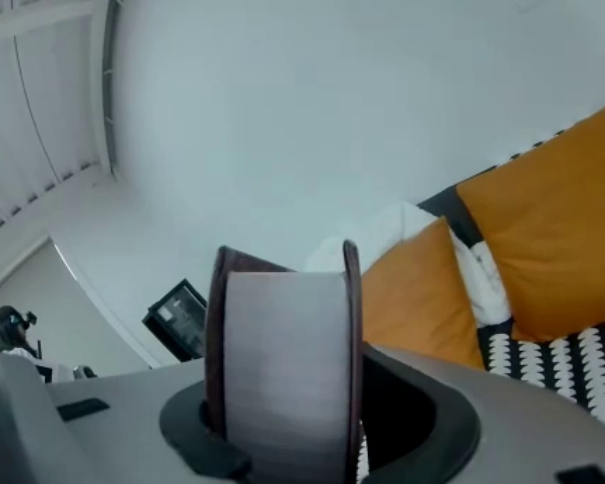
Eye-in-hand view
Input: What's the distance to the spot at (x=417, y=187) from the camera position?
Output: about 0.550 m
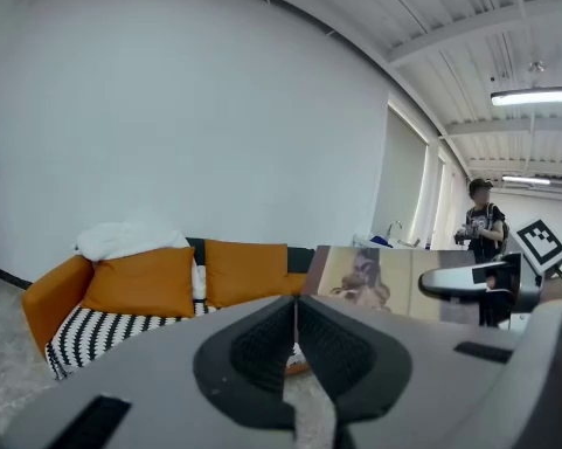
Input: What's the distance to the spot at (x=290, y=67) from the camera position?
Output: about 1.096 m
